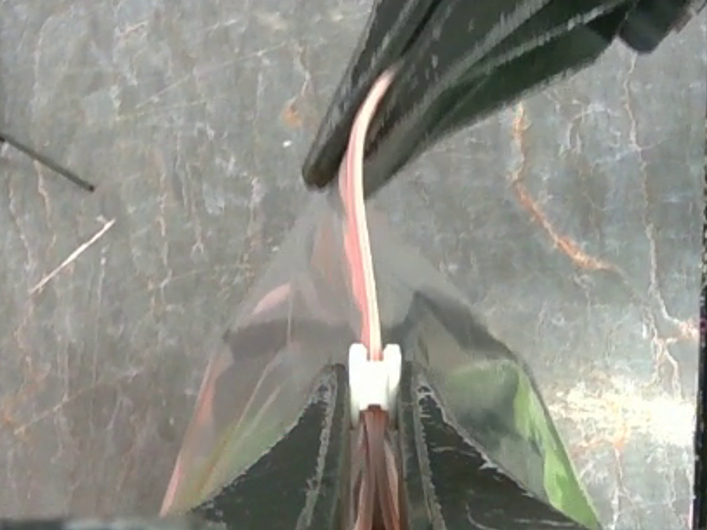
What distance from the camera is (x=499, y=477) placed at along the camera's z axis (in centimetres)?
8.7

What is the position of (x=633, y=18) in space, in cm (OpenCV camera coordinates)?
(6.5, -5.7, 17.2)

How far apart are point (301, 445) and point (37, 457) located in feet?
1.328

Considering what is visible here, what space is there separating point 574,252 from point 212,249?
0.224 meters

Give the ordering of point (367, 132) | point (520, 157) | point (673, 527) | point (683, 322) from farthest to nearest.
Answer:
point (520, 157), point (683, 322), point (673, 527), point (367, 132)

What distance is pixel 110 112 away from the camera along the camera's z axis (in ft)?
1.711

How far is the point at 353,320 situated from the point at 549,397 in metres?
0.305

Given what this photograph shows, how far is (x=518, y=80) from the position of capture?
178mm

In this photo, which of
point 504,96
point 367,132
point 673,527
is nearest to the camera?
point 367,132

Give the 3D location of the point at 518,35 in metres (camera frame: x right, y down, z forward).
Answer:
(0.034, -0.047, 0.153)

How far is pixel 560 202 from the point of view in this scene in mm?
460

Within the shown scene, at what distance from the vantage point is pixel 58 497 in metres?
0.441

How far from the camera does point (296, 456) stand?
3.77 inches

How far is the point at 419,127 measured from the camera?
16.2cm

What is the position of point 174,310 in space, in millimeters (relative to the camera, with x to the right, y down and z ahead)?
(-110, 28, 469)

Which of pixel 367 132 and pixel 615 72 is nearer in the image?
pixel 367 132

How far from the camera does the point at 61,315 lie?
1.566 feet

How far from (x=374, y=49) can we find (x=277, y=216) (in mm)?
335

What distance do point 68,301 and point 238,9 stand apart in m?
0.232

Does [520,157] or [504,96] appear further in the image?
[520,157]

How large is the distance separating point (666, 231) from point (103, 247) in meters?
0.352

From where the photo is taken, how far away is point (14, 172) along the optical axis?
1.691ft
